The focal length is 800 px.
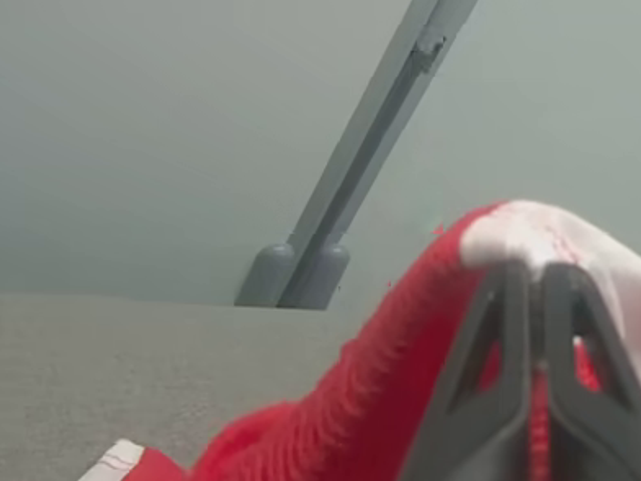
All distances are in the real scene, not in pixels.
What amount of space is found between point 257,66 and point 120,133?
12.7cm

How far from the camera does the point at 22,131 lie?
2.339 ft

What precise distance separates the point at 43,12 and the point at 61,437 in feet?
1.21

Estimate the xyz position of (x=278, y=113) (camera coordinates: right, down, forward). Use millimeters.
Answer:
(-35, -117, 784)

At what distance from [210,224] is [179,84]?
0.16 m

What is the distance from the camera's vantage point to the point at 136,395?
452 millimetres

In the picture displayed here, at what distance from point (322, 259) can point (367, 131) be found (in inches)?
6.56

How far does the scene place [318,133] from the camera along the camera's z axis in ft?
2.56

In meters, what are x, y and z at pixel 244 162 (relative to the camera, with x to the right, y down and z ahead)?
(-0.067, -0.074, 0.810)

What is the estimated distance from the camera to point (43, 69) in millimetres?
686

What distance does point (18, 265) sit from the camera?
0.79 metres

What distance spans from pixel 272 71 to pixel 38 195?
21.8cm

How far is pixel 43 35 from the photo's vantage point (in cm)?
67.0

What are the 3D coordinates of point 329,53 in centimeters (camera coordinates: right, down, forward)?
(1.0, -16.9, 74.9)

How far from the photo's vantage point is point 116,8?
67.7 centimetres

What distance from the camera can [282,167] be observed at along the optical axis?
799mm

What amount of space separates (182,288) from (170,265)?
1.11 inches

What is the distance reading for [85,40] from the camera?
68.5 cm
